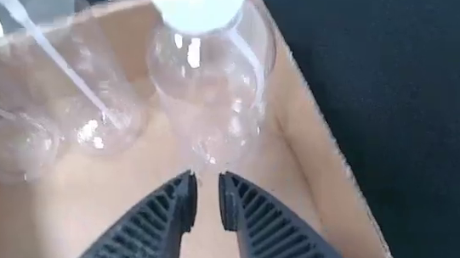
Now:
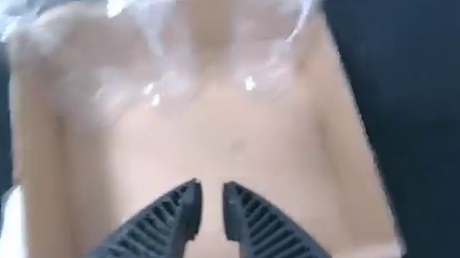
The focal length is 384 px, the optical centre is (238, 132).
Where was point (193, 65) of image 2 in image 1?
[135, 96]
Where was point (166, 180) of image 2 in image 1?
hidden
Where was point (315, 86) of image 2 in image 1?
[276, 101]
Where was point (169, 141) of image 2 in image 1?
[112, 186]
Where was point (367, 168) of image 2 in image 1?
[343, 187]
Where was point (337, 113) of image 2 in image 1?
[302, 127]
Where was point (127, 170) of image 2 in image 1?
[63, 227]
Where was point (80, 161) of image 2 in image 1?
[7, 224]
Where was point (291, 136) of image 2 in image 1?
[256, 162]
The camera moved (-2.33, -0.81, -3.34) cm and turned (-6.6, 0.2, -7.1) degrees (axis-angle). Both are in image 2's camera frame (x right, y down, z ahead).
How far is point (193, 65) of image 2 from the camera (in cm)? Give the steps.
Same point in image 1: (135, 96)
Lens distortion: small
Without the rotation = (135, 96) rotated by (6.6, -0.2, 7.1) degrees = (140, 38)
Disparity in x = 140 - 193 = -53 px
Pixels from centre = 140 - 238 = -98 px
Depth = (focal length × move right - pixels from centre × move ahead) / disparity = (384 × (-2.33) - (-98) × (-3.34)) / (-53) = (-894.72 - 327.32) / (-53) = -1222.04 / (-53) = 23.1 cm
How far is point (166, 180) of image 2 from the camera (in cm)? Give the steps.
Same point in image 1: hidden, so can't triangulate
Depth ≈ 21.7 cm
